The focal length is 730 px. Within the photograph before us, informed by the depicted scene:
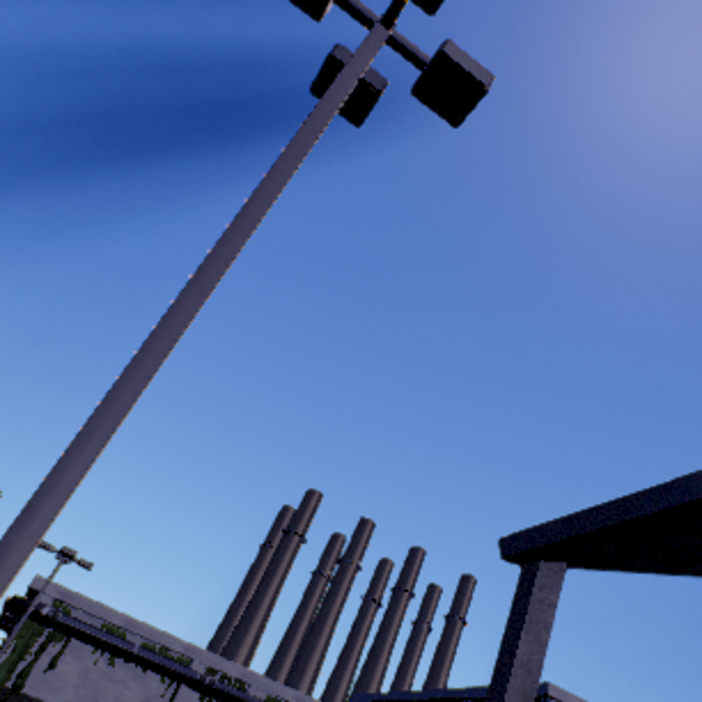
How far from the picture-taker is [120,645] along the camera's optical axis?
46295 mm

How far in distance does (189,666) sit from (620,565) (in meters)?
47.8

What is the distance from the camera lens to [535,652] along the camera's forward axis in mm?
5245

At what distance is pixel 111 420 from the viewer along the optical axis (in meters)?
5.07

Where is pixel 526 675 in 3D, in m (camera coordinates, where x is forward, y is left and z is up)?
(5.15, -1.30, -2.38)

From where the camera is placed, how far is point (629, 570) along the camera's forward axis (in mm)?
6048

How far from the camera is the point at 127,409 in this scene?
514 centimetres

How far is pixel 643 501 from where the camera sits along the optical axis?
4533 millimetres

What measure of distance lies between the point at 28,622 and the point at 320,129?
4679 centimetres

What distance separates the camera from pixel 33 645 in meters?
45.8

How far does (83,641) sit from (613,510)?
4737cm

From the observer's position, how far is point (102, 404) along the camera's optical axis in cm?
509

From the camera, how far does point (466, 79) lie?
7654mm

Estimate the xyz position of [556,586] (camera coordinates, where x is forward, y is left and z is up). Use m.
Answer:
(5.54, -1.64, -1.86)

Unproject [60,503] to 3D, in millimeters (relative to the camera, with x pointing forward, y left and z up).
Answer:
(4765, 1681, -933)

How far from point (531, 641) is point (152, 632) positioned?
1854 inches
